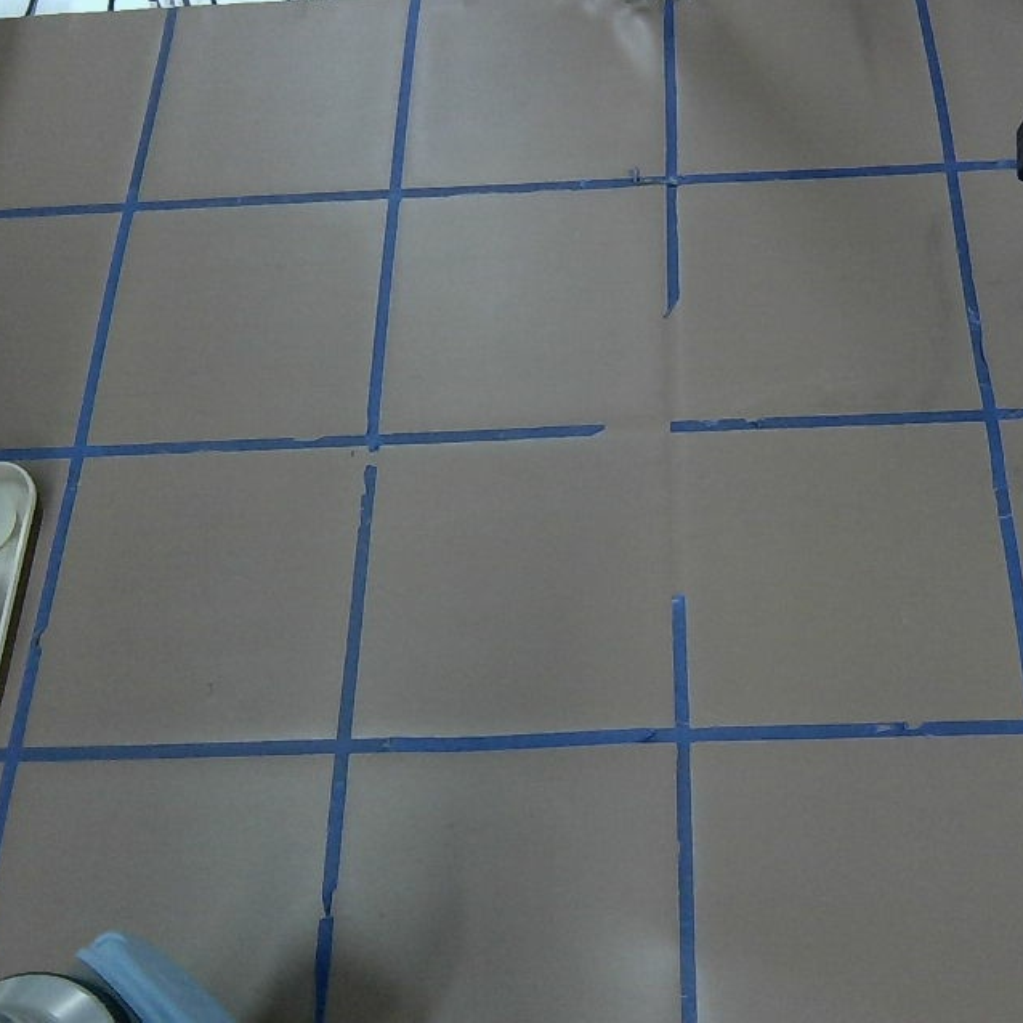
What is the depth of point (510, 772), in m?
0.781
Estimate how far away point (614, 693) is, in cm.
79.9
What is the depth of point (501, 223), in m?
0.975
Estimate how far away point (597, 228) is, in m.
0.965
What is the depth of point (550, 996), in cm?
72.0
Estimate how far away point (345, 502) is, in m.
0.872
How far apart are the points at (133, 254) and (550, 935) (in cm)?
67.3
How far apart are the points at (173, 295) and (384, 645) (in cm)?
37.3
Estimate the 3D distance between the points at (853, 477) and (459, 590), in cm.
31.1
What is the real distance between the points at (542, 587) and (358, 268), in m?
0.334
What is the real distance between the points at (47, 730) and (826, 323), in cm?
66.3
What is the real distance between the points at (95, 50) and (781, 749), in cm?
92.4
